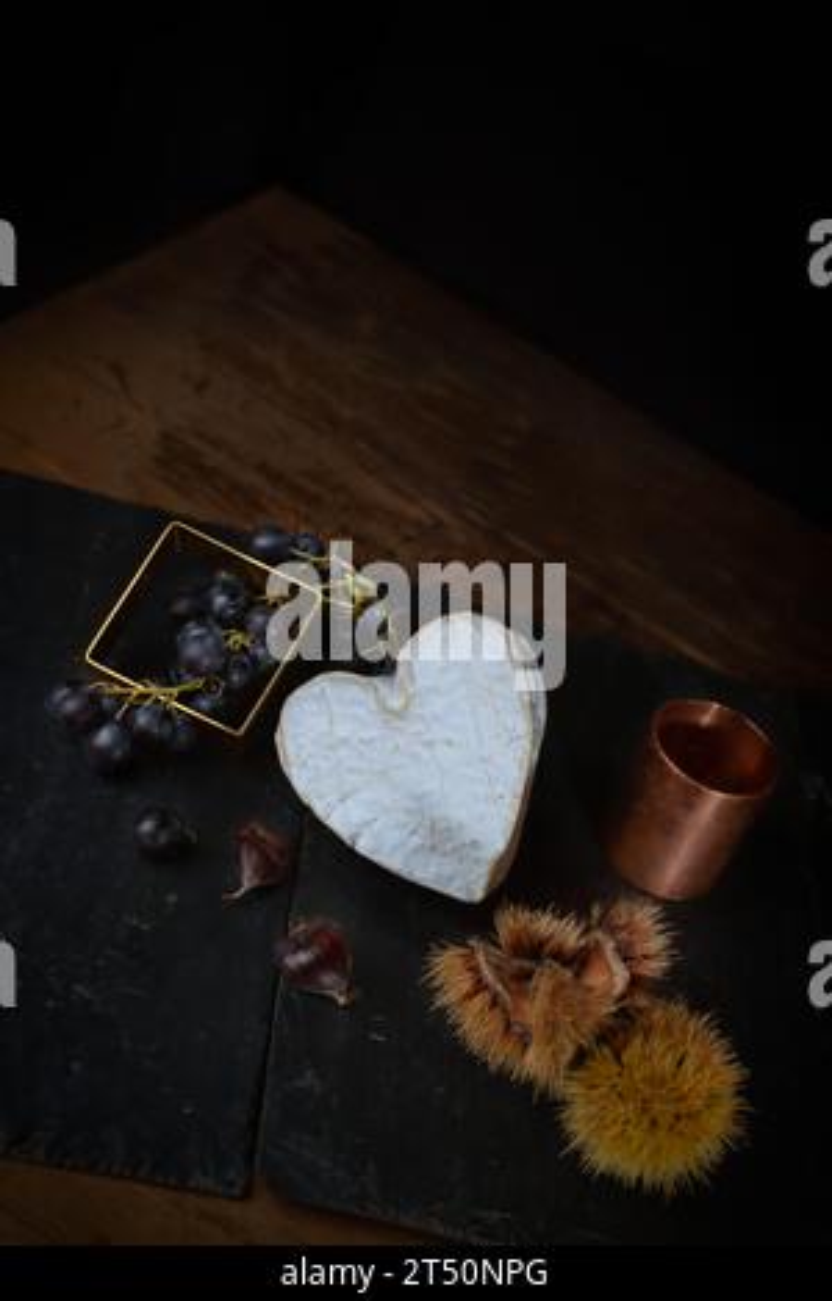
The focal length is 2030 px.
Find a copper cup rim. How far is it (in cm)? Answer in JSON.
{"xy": [725, 714], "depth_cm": 78.0}
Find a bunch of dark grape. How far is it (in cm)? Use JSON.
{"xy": [192, 672], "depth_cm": 78.3}
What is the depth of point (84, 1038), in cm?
71.1
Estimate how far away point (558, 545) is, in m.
0.972
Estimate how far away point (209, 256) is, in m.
1.072
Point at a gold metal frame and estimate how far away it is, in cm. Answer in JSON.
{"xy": [137, 581], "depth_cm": 80.4}
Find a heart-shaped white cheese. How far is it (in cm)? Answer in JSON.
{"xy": [425, 753], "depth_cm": 75.1}
